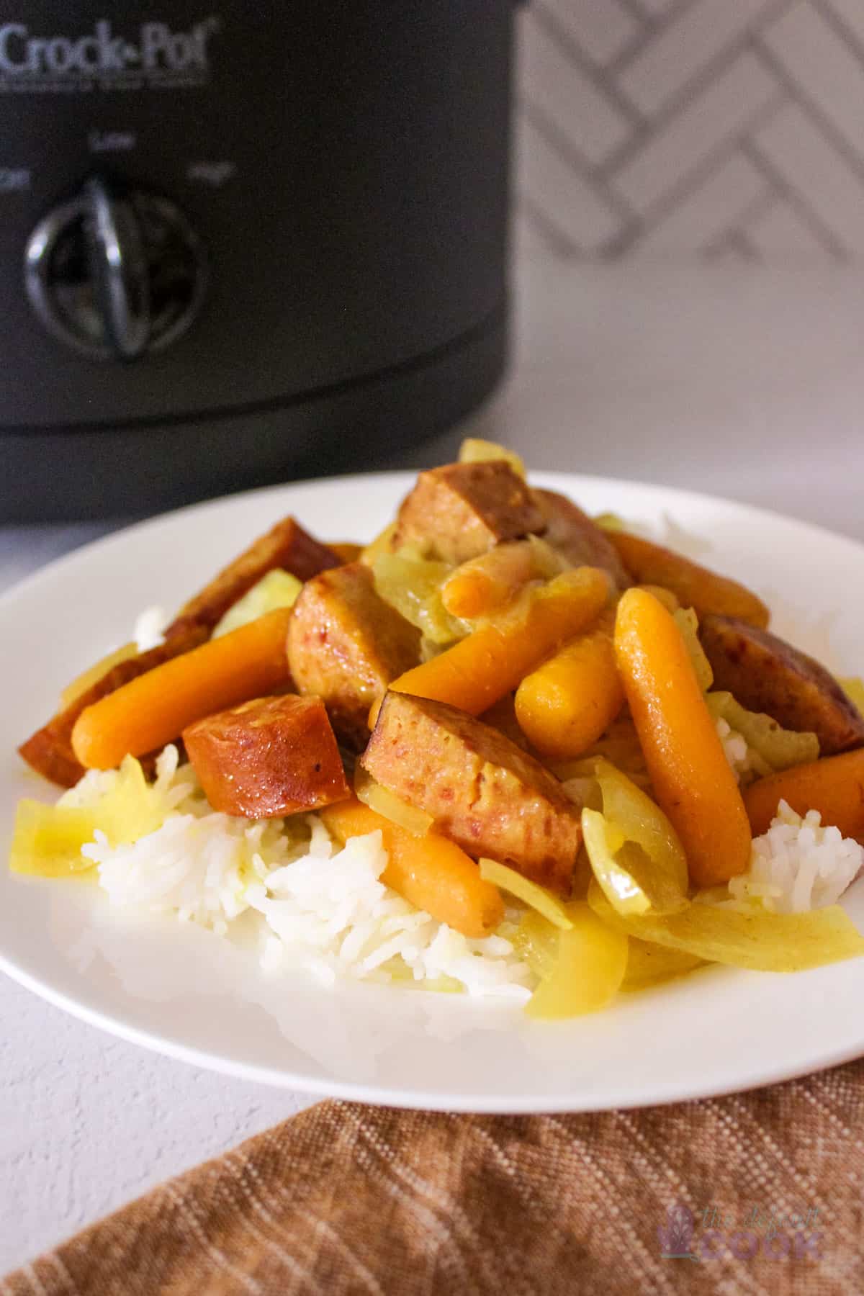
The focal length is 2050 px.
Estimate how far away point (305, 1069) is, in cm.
34.1
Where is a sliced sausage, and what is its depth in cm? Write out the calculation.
Pixel: (477, 787)
Endpoints: (379, 714), (573, 860)
Size in pixels = sqrt((573 - 379)^2 + (860 - 714)^2) = 243 px
Real size: about 4.5 cm
Distance from the camera = focal length * real size / size in pixels = 2050 * 4.5 / 243 = 38.0 cm
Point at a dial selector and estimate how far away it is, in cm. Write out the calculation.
Pixel: (116, 271)
Endpoints: (30, 236), (199, 306)
Size in pixels = sqrt((199 - 30)^2 + (306 - 236)^2) = 183 px
Real size: about 4.3 cm
Distance from the camera = focal length * real size / size in pixels = 2050 * 4.3 / 183 = 48.2 cm
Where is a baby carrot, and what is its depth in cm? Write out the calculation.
Pixel: (680, 741)
Endpoints: (628, 591), (727, 879)
Size in pixels = sqrt((727 - 628)^2 + (879 - 591)^2) = 305 px
Real size: about 5.9 cm
Distance from the camera = focal length * real size / size in pixels = 2050 * 5.9 / 305 = 39.7 cm
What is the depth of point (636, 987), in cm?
36.7
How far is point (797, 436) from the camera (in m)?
0.626
